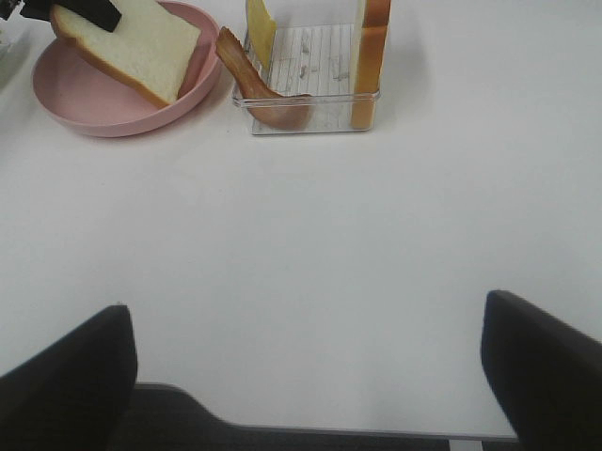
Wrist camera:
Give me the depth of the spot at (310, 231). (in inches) approx. 15.3in
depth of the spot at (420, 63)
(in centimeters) approx. 49.0cm
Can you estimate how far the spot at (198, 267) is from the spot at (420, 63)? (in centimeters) approx. 30.7cm
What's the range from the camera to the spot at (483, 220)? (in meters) approx. 0.376m
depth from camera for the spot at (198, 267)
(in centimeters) approx. 38.0cm
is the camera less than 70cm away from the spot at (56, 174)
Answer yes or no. yes
